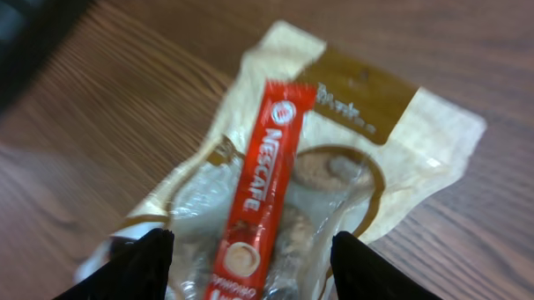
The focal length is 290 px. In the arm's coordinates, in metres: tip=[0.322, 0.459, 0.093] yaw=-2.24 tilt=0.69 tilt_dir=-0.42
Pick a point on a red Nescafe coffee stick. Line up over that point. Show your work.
Red Nescafe coffee stick: at (248, 238)
Where the gripper would land: (275, 231)
Offset right in the image ≈ -0.014 m
Offset up in the image ≈ -0.003 m
Image right, in the arm's axes = (cos(yaw), sin(yaw)) = (cos(-2.24), sin(-2.24)) = (-0.620, -0.784)
Image up, in the arm's axes = (-sin(yaw), cos(yaw)) = (0.784, -0.620)
Move = offset right · image right + offset up · image up = -0.014 · (-0.620, -0.784) + (-0.003) · (0.784, -0.620) = (0.006, 0.013) m
Target = tip + move = (0.322, 0.459) + (0.006, 0.013) = (0.328, 0.472) m
Length of the move = √(0.006² + 0.013²) = 0.014 m
Lined up before moving (within 0.02 m)? 0.014 < 0.02, so yes
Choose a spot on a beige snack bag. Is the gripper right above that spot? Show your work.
Beige snack bag: at (389, 138)
Where the gripper would land: (275, 231)
Offset right in the image ≈ 0.065 m
Offset up in the image ≈ 0.053 m
Image right, in the arm's axes = (cos(yaw), sin(yaw)) = (cos(-2.24), sin(-2.24)) = (-0.620, -0.784)
Image up, in the arm's axes = (-sin(yaw), cos(yaw)) = (0.784, -0.620)
Move = offset right · image right + offset up · image up = 0.065 · (-0.620, -0.784) + 0.053 · (0.784, -0.620) = (0.001, -0.084) m
Target = tip + move = (0.322, 0.459) + (0.001, -0.084) = (0.323, 0.375) m
Length of the move = √(0.001² + (-0.084)²) = 0.084 m
Lined up (within 0.02 m)? 0.084 ≥ 0.02, so no
